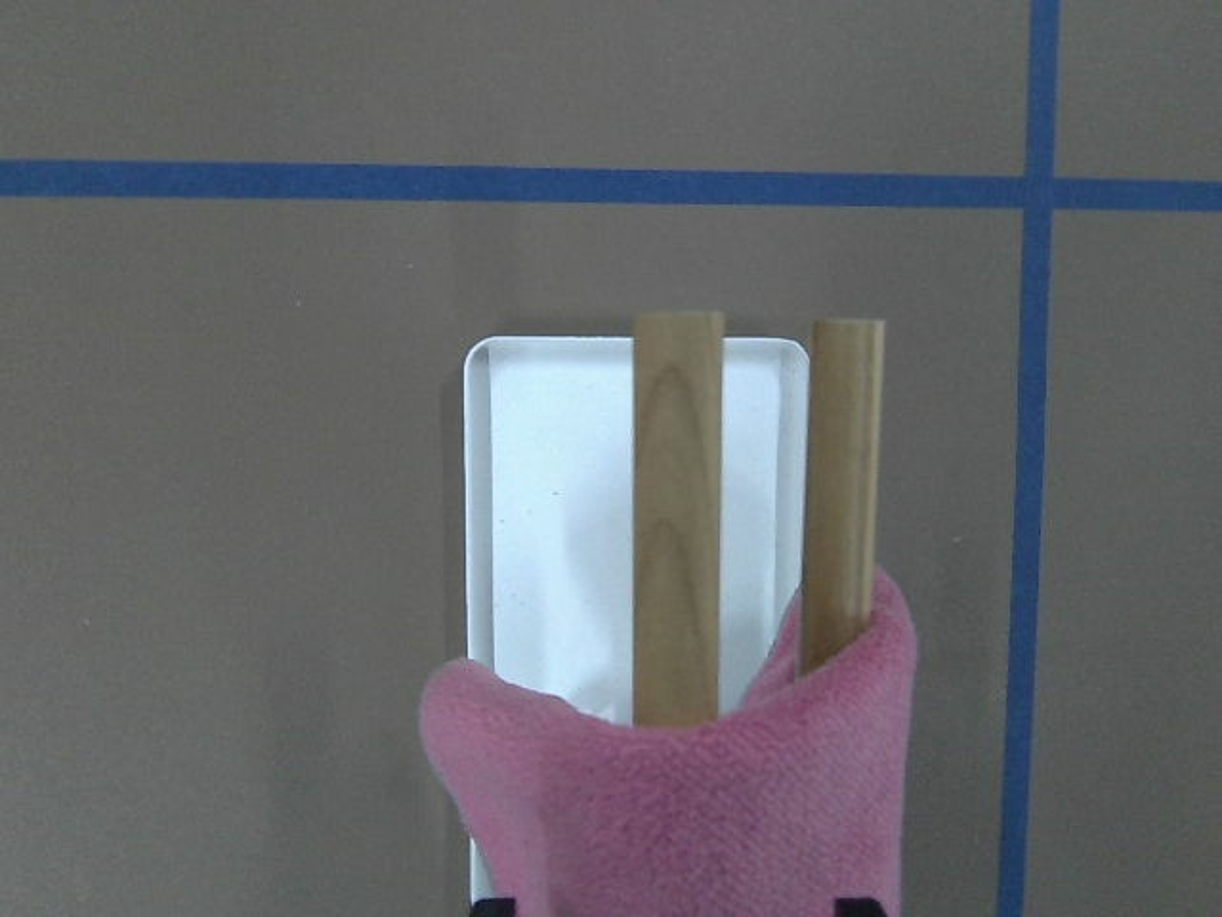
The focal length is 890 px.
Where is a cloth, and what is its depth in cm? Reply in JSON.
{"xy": [697, 807], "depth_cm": 14.4}
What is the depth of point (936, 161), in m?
0.282
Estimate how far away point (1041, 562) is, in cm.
30.2
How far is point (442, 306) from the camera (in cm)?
26.5
